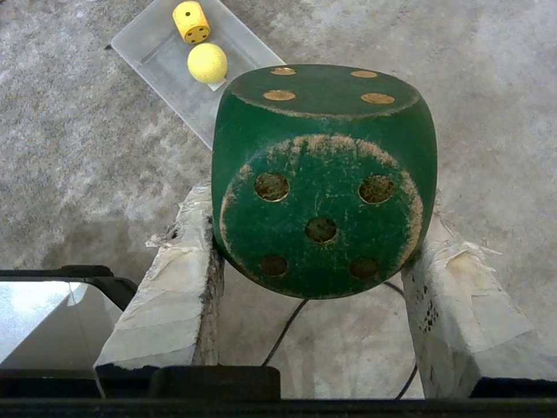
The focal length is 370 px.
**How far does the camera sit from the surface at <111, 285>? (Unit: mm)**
407 mm

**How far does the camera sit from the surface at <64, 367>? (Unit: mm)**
387 mm

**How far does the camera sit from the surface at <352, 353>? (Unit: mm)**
613 mm

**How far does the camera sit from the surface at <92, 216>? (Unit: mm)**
653 mm

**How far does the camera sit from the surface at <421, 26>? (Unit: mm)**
671 mm

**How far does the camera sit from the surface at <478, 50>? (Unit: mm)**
663 mm

